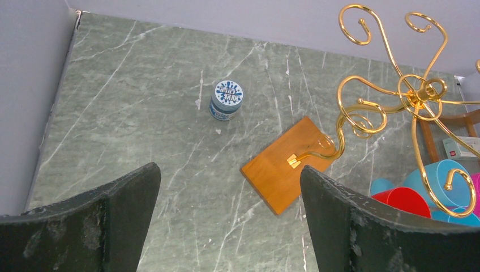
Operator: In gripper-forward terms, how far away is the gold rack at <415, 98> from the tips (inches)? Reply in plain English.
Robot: The forward offset of the gold rack at <415, 98> from the gripper's fingertips along the gripper's pointing direction is 4.6 in.
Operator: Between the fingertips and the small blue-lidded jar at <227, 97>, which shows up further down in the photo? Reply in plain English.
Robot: In the photo, the fingertips appear further down.
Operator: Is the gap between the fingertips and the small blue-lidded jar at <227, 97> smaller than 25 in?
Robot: yes
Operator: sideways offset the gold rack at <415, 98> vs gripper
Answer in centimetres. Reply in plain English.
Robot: The side-to-side move that centers the gripper on the gold rack at <415, 98> is 19.5 cm right.
